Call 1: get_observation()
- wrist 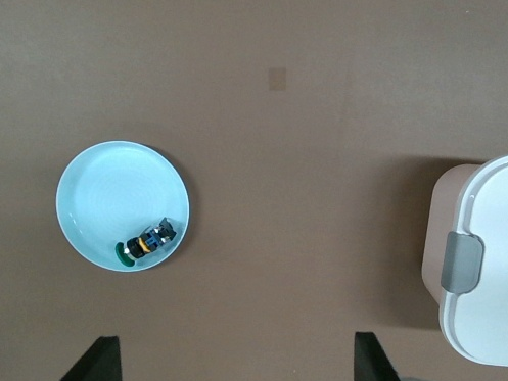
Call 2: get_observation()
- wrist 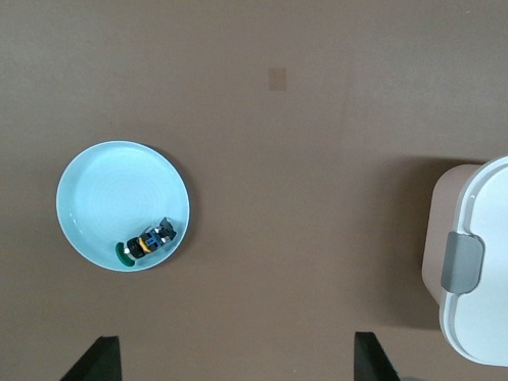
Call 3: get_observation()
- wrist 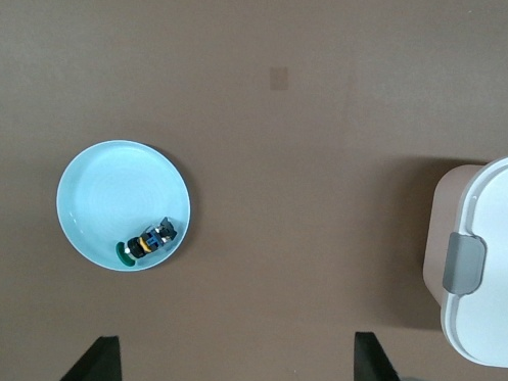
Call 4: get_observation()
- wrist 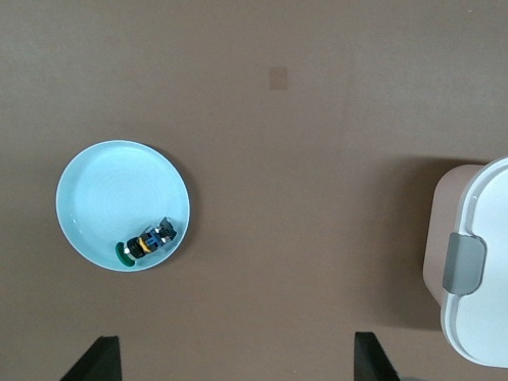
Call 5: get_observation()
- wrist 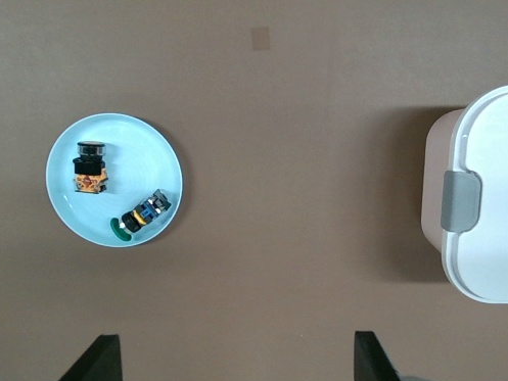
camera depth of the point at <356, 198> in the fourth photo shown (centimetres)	55
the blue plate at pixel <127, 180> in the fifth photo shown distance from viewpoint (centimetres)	56
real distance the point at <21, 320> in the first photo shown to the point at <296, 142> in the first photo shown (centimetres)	49
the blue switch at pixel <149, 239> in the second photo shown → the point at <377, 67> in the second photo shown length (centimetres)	38
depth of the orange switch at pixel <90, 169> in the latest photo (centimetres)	53
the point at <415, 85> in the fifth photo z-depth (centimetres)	53
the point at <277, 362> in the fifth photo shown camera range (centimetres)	60
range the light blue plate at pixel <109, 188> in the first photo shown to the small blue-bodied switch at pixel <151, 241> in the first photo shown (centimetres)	10
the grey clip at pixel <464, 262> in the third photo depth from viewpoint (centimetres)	41
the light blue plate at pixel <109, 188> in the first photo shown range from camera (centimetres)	56
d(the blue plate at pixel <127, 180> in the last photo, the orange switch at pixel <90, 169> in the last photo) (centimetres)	5
